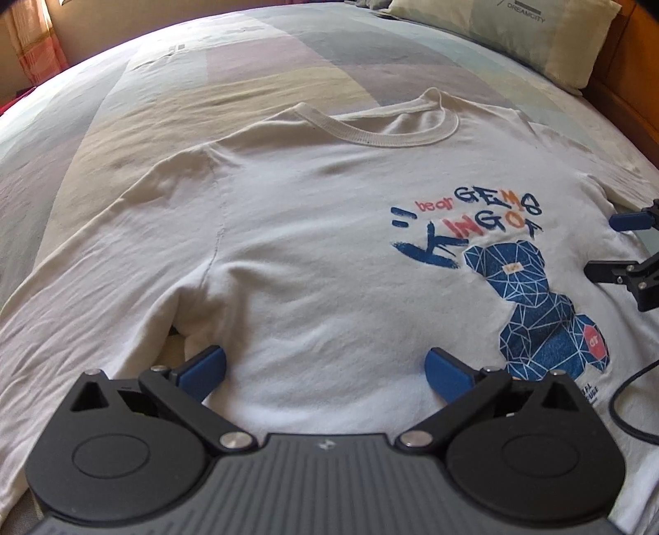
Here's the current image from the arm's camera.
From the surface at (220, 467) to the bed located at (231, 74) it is 43.3 cm.
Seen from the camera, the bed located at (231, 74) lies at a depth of 33.3 cm.
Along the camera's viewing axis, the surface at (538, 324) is 15.3 cm out.
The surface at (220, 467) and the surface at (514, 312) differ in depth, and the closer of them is the surface at (220, 467).
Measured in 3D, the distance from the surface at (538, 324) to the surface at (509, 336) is 2.6 cm.
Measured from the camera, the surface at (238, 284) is 16.1 cm away.
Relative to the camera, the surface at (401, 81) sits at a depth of 32.3 cm.
